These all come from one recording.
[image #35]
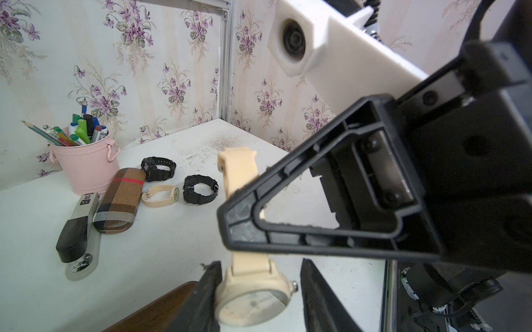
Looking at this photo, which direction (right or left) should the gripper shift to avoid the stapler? right
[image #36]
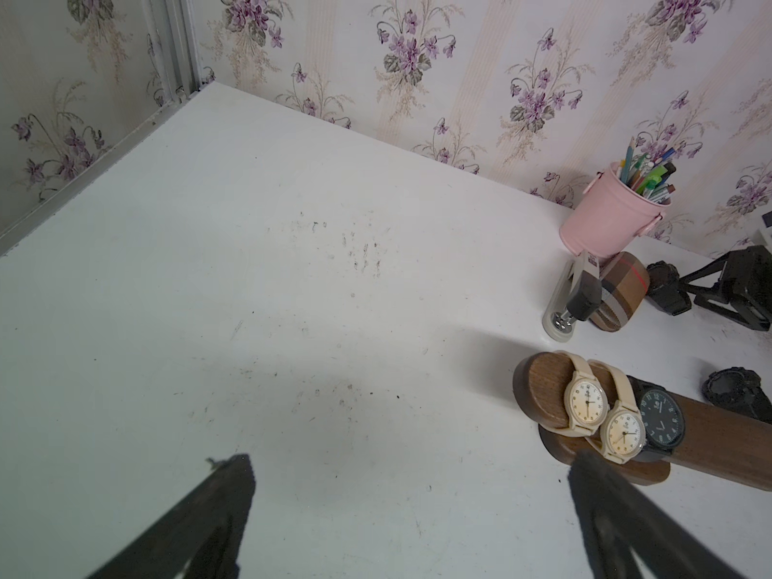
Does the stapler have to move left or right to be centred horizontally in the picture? left
